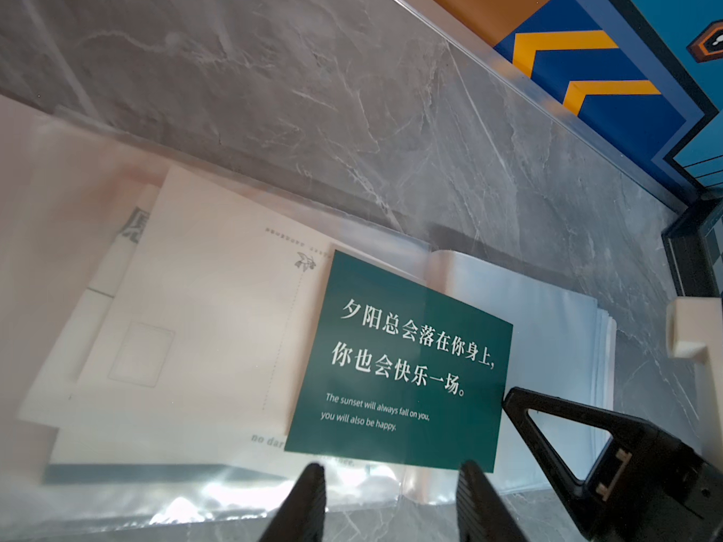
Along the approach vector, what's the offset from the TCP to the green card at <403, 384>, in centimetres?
9.3
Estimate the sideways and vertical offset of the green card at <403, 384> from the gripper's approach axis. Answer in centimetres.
0.5 to the right / 5.4 down
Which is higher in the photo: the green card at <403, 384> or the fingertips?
the green card at <403, 384>
